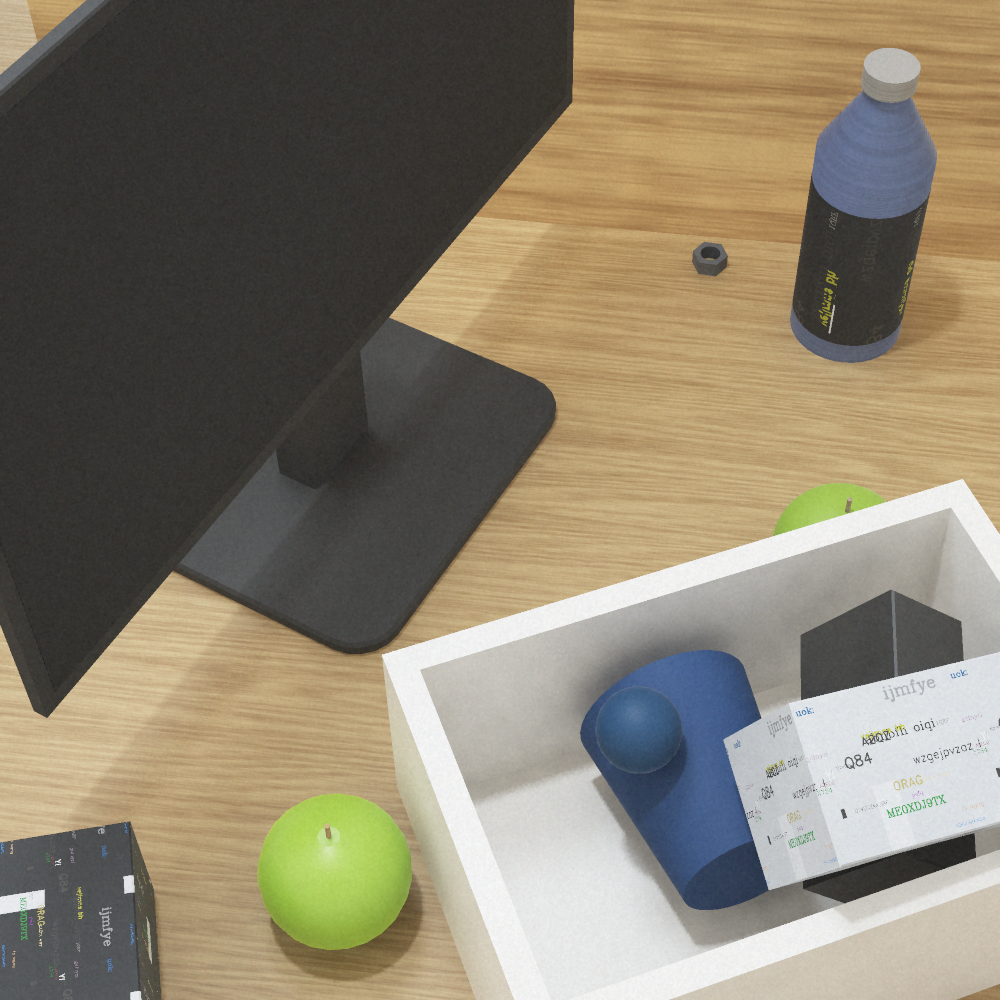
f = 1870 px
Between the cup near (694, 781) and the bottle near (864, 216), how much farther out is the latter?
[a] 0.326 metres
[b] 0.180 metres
[b] 0.180 metres
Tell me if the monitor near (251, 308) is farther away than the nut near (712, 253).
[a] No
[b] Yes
[a] No
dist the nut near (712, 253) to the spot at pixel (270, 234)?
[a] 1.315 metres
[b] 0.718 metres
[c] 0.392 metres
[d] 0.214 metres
[c] 0.392 metres
